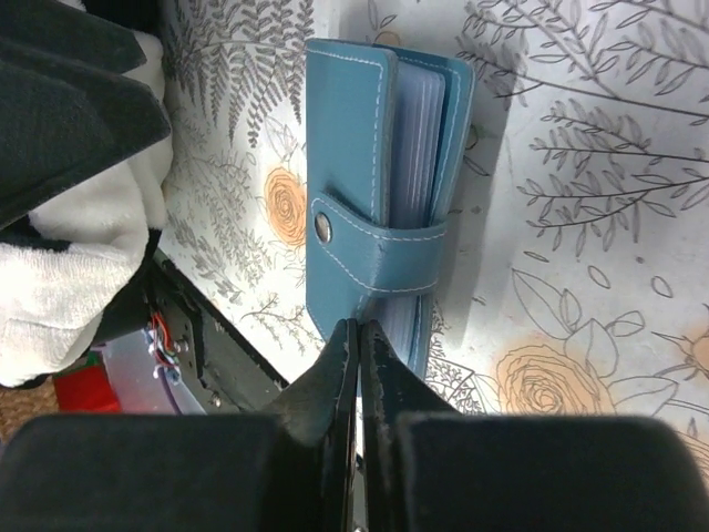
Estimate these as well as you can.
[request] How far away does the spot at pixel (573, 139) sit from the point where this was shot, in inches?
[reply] 4.9 in
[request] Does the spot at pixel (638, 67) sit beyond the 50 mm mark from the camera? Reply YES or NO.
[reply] YES
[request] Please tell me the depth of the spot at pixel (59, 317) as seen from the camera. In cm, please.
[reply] 21.2 cm
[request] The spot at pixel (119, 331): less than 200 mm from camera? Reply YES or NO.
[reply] NO
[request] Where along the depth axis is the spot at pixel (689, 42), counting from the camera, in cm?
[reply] 10.0 cm
